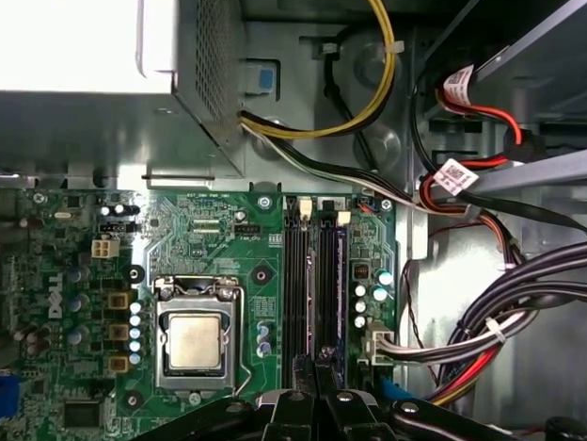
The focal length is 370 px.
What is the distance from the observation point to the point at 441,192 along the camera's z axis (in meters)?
0.193

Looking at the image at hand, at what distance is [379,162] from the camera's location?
0.773ft

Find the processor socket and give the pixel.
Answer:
(195, 341)

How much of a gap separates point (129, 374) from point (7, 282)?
9.1cm

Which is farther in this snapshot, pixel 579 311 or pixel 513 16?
pixel 579 311

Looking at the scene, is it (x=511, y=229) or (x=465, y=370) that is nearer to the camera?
(x=465, y=370)

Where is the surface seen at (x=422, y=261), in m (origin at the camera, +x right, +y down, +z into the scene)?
(0.084, 0.026, 0.241)

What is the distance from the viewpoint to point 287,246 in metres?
0.219

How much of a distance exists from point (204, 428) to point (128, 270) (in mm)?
157

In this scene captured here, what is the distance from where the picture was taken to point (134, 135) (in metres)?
0.120

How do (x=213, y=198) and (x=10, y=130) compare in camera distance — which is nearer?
(x=10, y=130)

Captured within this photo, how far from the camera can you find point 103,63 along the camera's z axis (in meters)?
0.080

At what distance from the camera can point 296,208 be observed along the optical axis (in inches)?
8.68

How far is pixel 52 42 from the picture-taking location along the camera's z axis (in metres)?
0.080

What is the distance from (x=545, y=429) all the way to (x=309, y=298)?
0.561 feet

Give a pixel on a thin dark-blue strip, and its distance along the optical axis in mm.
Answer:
(339, 277), 208 mm

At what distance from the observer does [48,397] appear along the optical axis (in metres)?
0.216

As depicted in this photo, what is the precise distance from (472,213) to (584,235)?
4.8cm

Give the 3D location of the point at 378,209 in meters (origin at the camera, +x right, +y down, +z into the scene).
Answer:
(0.051, -0.006, 0.224)
